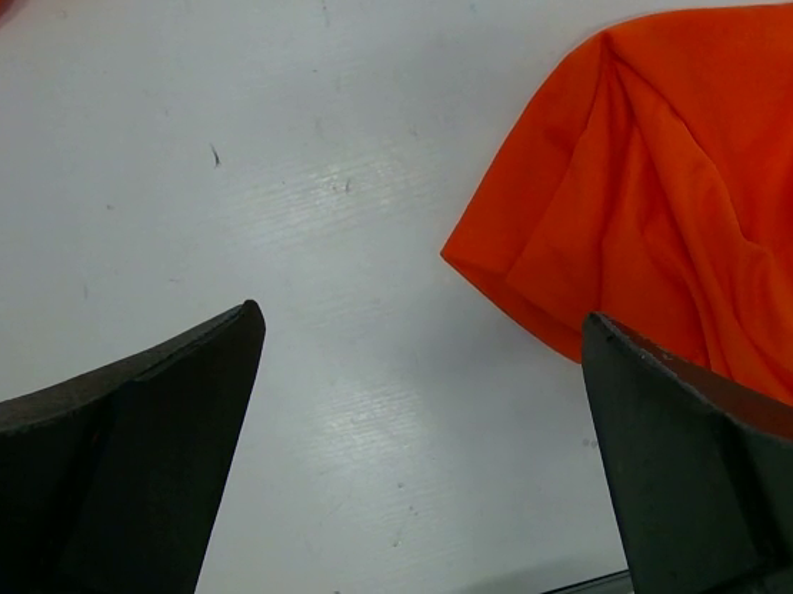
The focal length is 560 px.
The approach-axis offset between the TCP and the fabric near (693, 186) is 5.3 inches.
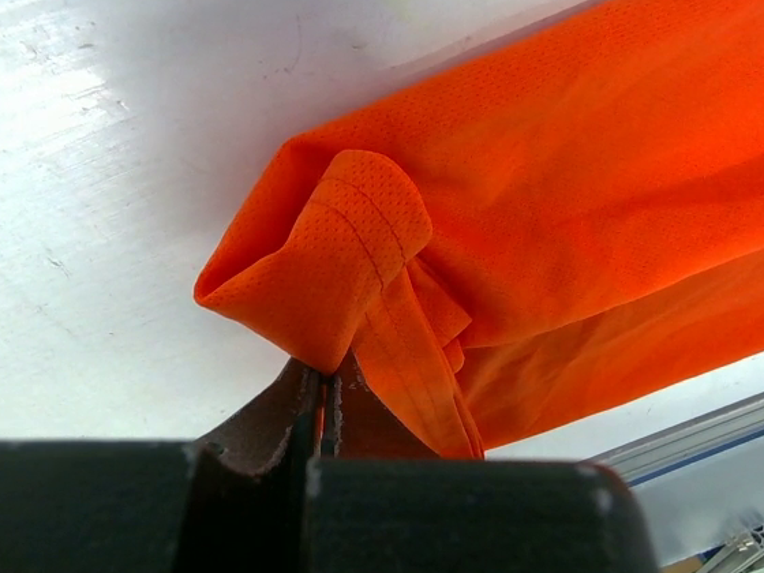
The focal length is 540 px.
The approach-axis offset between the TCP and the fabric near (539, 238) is 1.4 inches.
